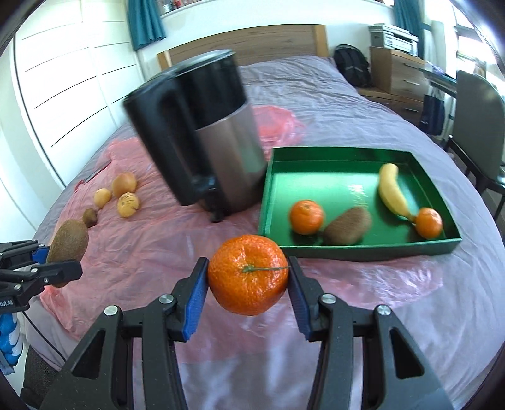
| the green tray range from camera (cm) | 18.6 |
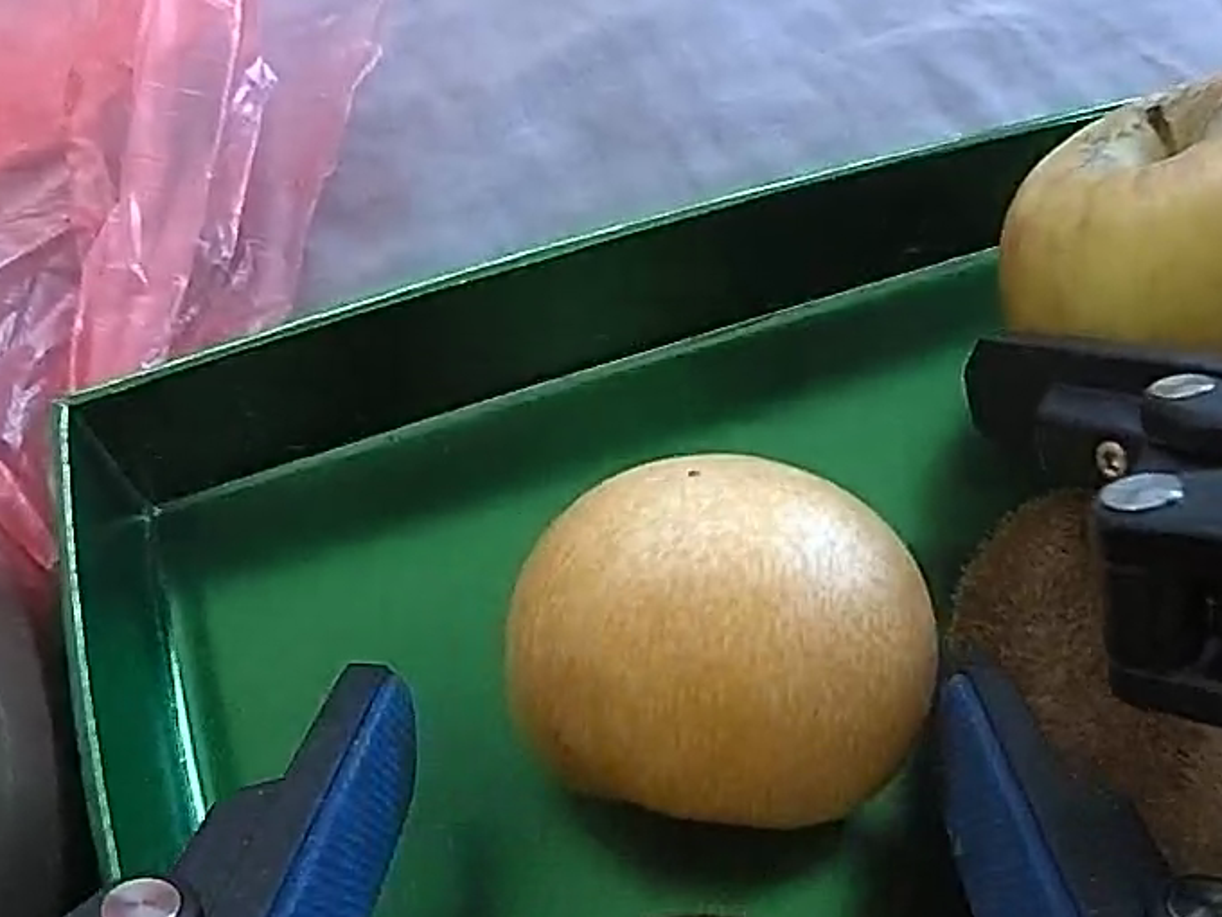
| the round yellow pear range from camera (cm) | 11.0 |
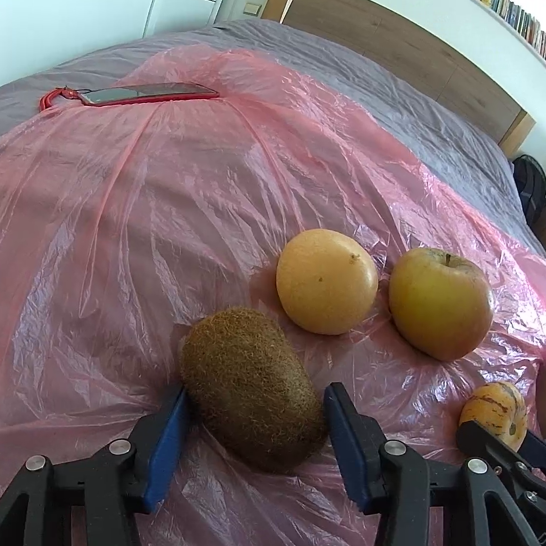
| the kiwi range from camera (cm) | 9.5 |
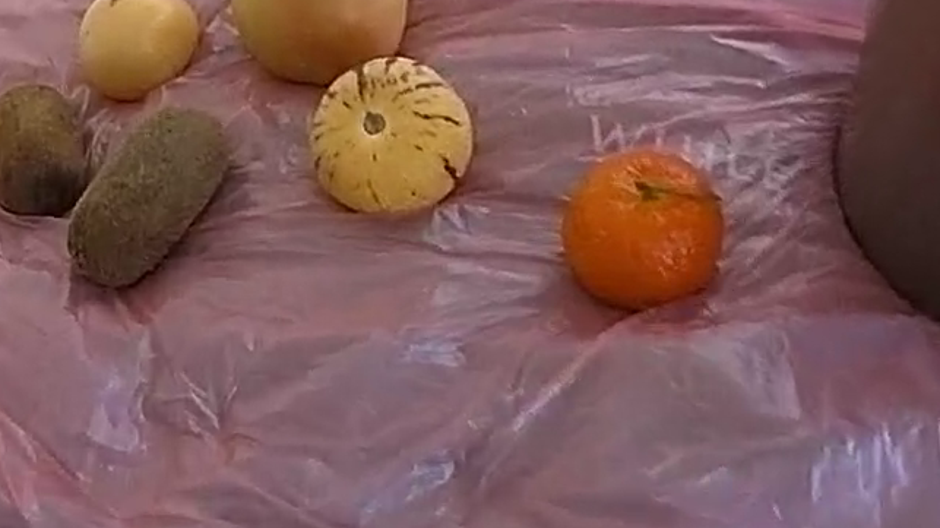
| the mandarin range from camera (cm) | 24.9 |
